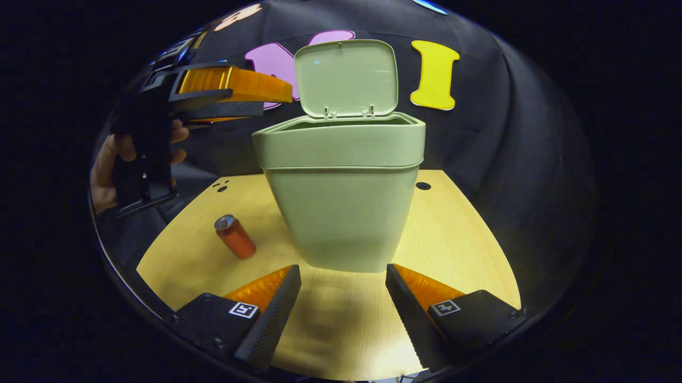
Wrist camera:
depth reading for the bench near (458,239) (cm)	33
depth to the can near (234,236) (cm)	31
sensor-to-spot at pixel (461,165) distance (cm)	58
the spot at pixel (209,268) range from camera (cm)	31
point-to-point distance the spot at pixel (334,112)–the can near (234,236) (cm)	36
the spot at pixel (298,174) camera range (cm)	18
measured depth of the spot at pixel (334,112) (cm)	30
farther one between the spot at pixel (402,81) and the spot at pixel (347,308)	spot at pixel (402,81)
